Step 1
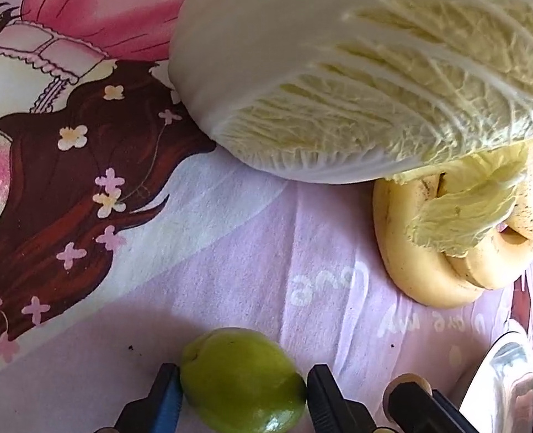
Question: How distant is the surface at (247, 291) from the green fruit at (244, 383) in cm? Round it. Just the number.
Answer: 5

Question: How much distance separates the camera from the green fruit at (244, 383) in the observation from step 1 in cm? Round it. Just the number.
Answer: 10

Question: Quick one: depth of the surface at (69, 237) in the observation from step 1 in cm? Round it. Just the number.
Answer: 11

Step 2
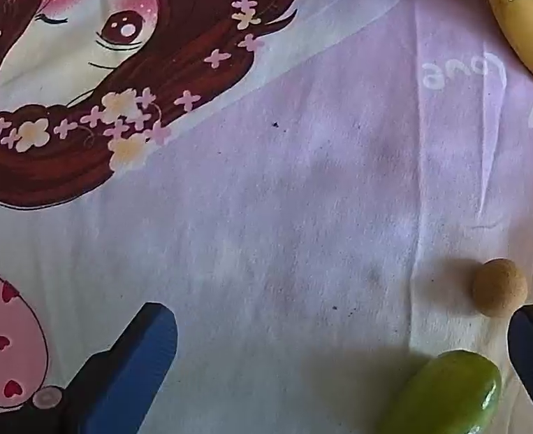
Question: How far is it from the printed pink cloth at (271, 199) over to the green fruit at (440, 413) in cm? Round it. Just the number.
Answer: 10

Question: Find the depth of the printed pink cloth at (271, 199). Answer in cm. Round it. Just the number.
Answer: 17

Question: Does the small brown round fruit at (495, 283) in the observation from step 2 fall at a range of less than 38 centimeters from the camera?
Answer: yes

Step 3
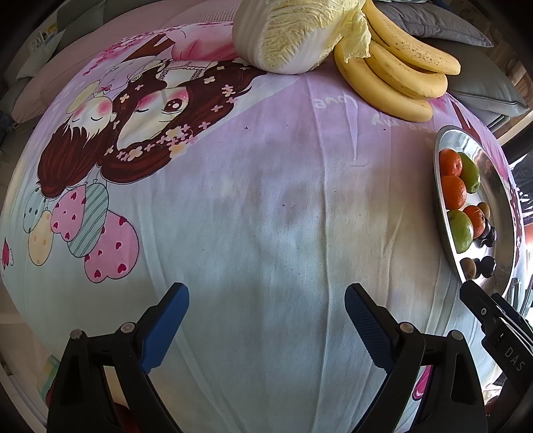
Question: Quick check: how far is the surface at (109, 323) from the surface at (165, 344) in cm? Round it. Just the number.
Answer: 10

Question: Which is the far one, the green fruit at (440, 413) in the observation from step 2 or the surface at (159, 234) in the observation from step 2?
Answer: surface at (159, 234) in the observation from step 2

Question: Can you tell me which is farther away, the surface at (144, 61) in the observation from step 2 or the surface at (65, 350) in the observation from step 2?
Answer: surface at (144, 61) in the observation from step 2

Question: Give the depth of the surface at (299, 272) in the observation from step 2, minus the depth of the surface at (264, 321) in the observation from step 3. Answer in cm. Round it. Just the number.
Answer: 4

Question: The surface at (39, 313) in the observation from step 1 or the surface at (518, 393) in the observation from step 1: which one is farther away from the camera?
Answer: surface at (518, 393) in the observation from step 1

